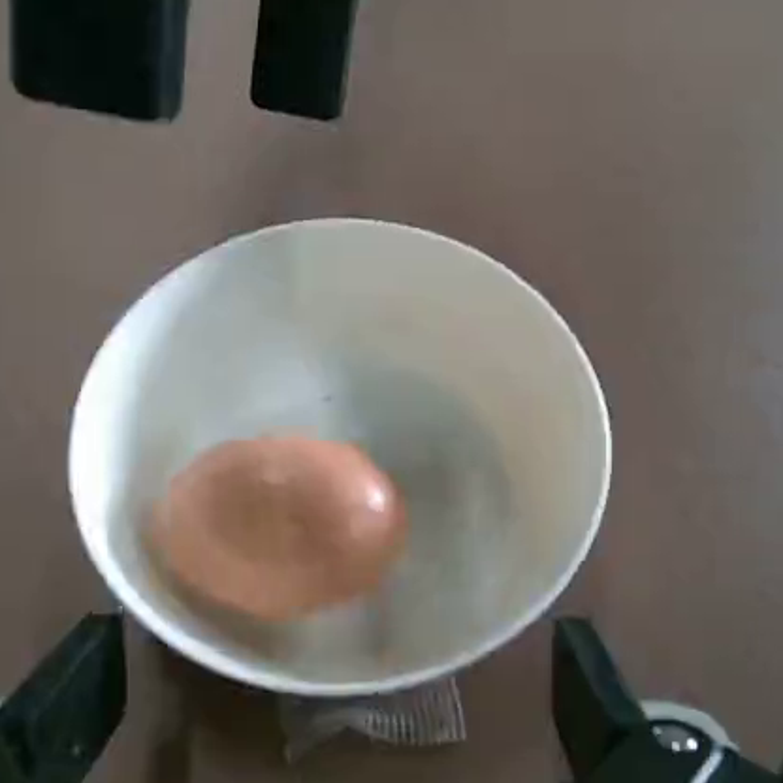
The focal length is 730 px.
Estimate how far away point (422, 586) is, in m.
0.18
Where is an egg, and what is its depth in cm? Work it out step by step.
Location: (277, 520)
Edge pixels: (147, 528), (407, 528)
Size in the image = 407 - 147 = 260 px
Real size ≈ 6.0 cm
Distance from the camera = focal length × real size / size in the image = 730 × 6.0 / 260 = 16.8 cm
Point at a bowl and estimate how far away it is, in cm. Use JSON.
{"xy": [341, 303], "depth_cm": 18.7}
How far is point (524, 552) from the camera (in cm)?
17.2
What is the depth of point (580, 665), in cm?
11.9
